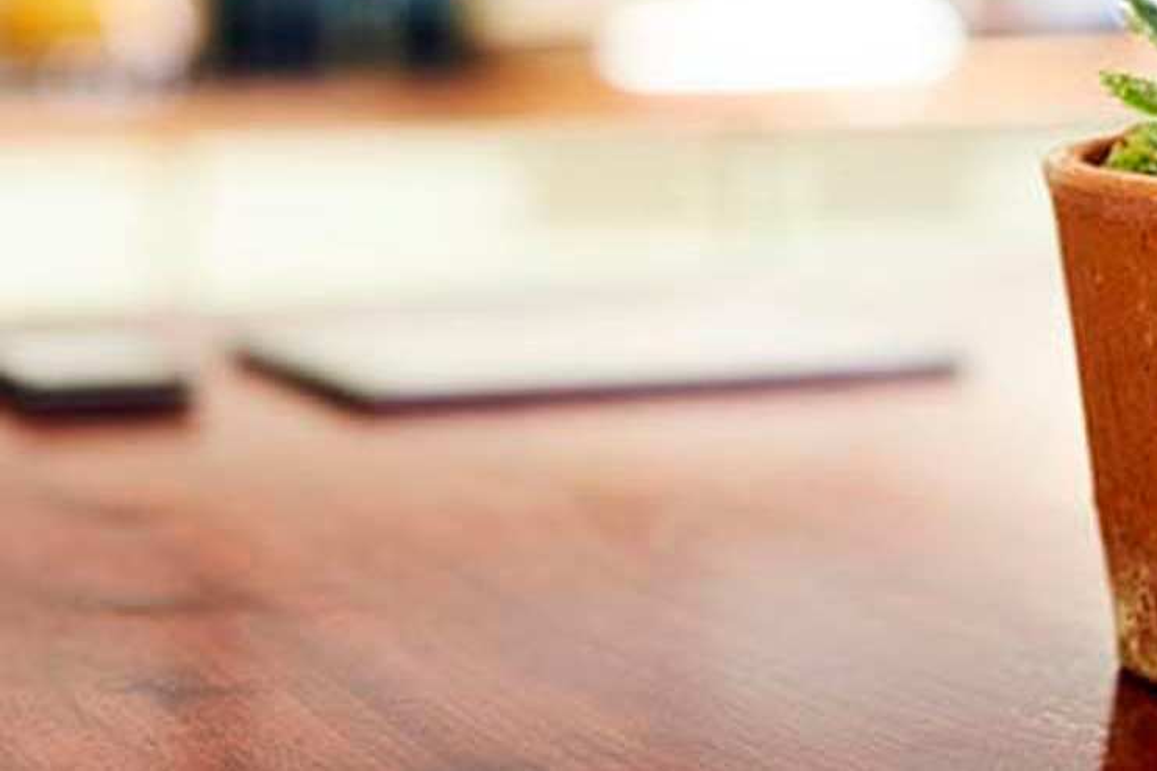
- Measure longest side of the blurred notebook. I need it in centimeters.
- close to 22 cm
